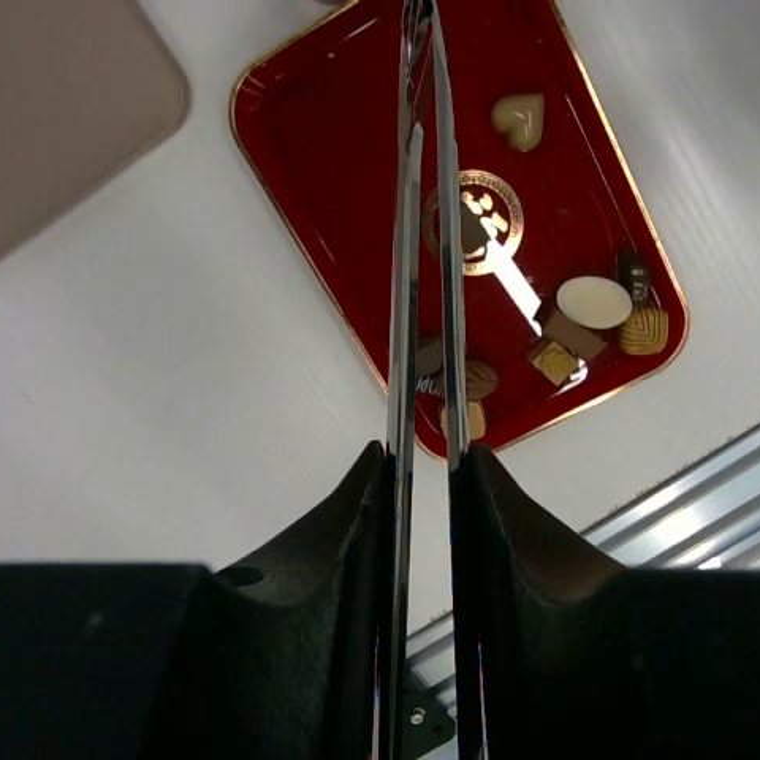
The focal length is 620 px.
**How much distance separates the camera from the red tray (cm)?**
32.0

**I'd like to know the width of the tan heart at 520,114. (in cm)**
2.5

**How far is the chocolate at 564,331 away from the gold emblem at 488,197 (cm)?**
8.3

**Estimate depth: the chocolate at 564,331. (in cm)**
33.6

